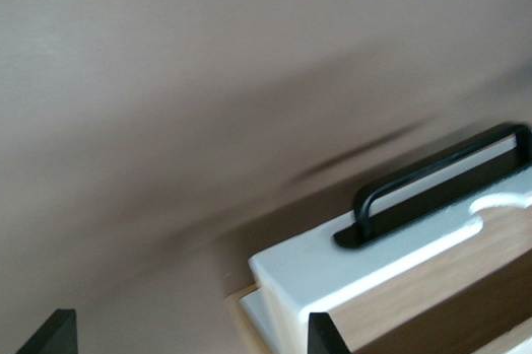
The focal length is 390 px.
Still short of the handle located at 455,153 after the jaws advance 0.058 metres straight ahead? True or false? true
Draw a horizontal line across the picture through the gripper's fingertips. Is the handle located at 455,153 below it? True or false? False
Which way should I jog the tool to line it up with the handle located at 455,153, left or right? Right!
